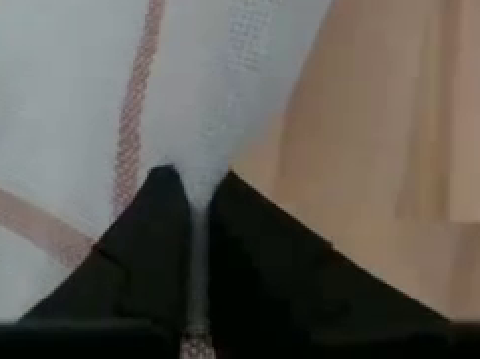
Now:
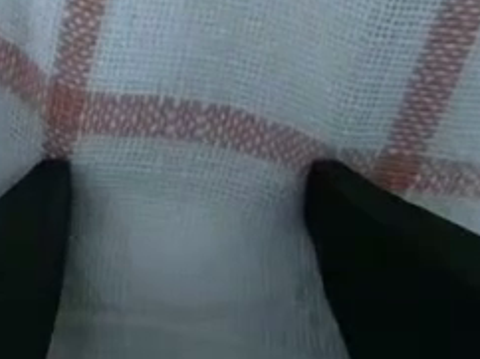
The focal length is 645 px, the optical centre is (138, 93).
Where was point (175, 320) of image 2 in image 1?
out of view
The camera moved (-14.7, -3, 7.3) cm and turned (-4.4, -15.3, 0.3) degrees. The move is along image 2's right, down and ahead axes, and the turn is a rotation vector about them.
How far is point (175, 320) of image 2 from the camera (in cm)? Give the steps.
Same point in image 1: out of view, so can't triangulate
Depth by eye ≈ 11.3 cm
